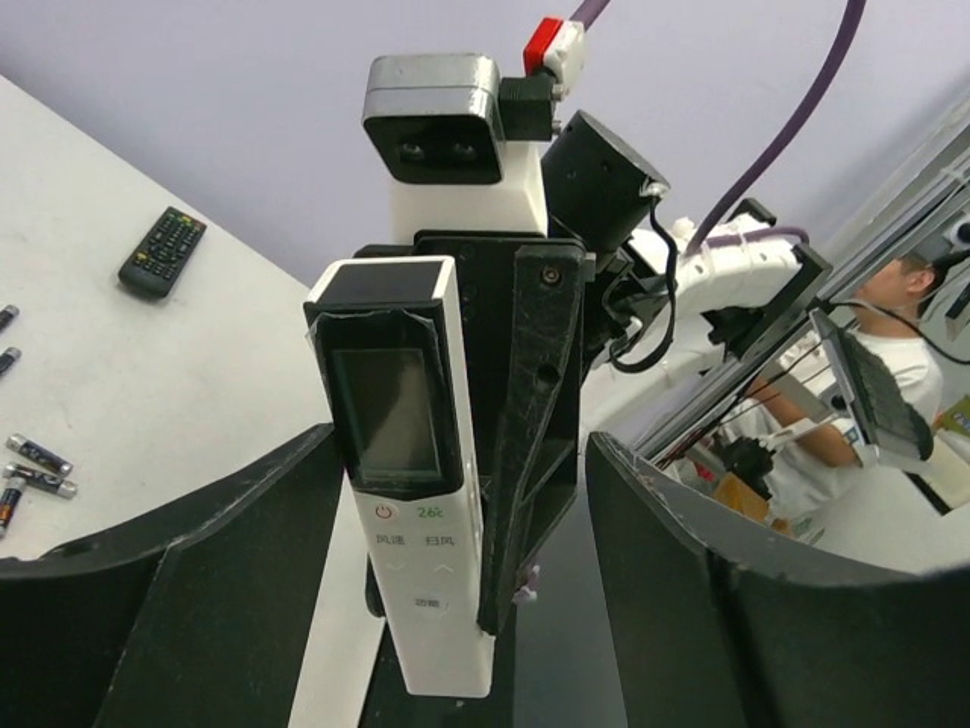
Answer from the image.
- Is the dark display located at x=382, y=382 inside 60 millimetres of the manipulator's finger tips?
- Yes
